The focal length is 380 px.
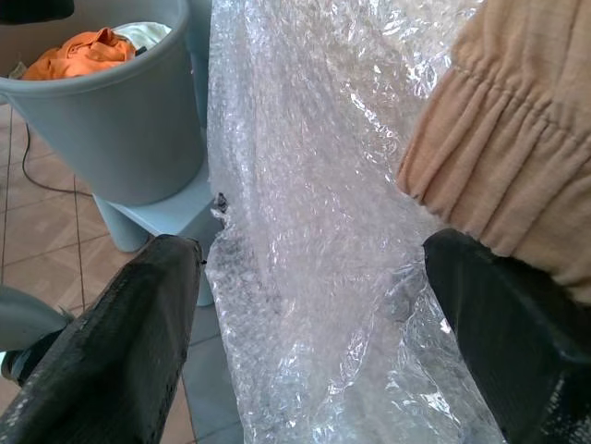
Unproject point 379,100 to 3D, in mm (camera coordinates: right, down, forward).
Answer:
(24, -34, 109)

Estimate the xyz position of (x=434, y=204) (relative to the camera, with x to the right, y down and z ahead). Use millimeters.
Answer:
(30, -3, 81)

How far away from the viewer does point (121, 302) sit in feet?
0.208

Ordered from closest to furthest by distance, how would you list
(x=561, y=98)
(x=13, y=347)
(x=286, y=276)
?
(x=561, y=98) → (x=286, y=276) → (x=13, y=347)

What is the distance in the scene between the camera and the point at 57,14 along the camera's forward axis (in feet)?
0.707

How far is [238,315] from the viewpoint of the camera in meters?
0.261

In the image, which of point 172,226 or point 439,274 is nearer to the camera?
point 439,274

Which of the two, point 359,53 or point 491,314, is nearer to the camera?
point 491,314

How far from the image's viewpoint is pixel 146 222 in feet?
2.261

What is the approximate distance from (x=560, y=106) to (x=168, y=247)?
81mm

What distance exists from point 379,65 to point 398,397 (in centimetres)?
10.2

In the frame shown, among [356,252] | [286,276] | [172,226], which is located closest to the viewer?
[356,252]

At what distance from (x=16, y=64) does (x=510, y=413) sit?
0.766 metres

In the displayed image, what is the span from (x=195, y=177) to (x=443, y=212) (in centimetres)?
69.8

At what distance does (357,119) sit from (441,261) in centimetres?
5.2

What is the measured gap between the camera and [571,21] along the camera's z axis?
2.50 inches

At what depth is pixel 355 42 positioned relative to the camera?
114 millimetres

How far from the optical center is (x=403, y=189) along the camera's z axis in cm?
8.6

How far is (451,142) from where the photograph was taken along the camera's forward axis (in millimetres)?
74

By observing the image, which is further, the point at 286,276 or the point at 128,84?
the point at 128,84

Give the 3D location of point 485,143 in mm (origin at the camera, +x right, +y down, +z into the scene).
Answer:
(36, -14, 71)

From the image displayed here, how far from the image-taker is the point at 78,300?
871 mm
